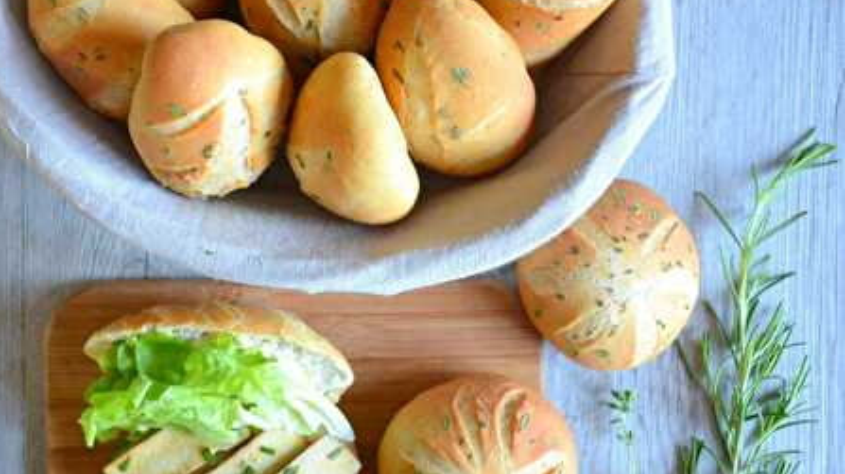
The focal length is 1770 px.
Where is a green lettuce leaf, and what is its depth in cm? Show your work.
Position in the image: (203, 391)
Edges: (91, 386), (335, 405)
Apparent size = √((335 − 91)² + (405 − 386)²) = 245 px
True size ≈ 10.2 cm
Distance = focal length × true size / apparent size = 1770 × 10.2 / 245 = 73.7 cm
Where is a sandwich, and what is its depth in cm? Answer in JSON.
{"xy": [220, 427], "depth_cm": 74.0}
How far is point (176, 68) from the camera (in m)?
0.62
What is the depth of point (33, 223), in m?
0.77
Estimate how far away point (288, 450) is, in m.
0.76
